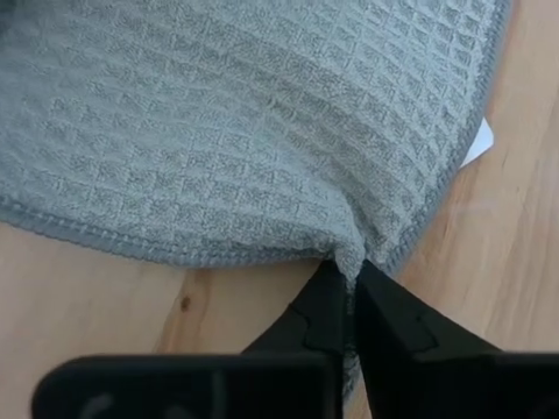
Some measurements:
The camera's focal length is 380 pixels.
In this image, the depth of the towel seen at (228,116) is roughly 103 millimeters.
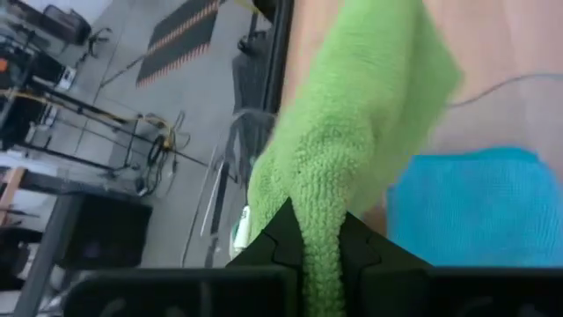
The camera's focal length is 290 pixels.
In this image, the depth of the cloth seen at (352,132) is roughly 100 millimeters.
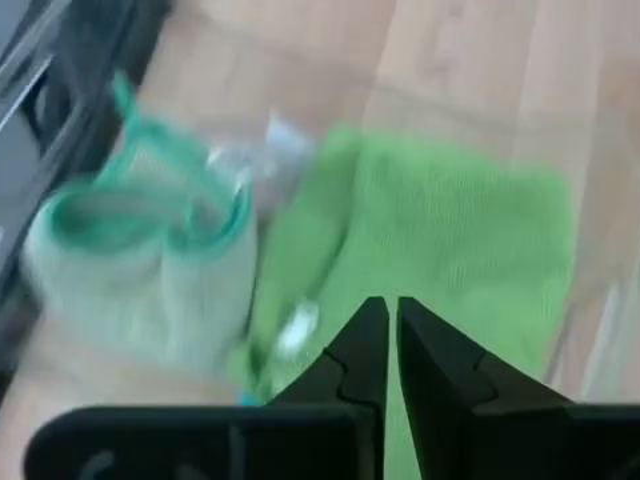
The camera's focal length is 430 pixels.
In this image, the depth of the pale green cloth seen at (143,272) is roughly 175 millimeters.
